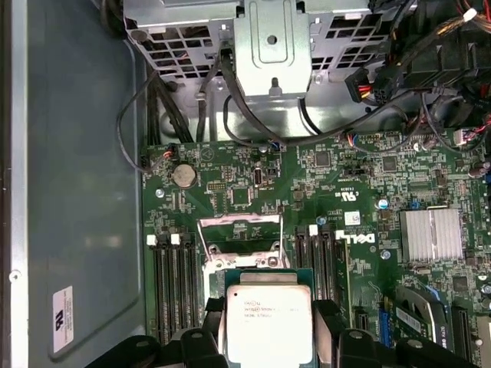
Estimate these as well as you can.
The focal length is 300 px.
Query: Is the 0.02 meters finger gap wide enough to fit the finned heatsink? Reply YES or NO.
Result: NO
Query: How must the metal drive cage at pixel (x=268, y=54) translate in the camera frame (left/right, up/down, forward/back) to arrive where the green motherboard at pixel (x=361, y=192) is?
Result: right: 0.087 meters / down: 0.089 meters / forward: 0.073 meters
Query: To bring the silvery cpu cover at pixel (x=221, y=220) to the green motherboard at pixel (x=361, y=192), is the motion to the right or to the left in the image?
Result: right
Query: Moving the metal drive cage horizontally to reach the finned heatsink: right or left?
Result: right
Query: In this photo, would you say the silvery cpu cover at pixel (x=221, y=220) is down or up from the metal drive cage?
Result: down
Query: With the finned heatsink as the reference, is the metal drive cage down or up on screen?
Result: up
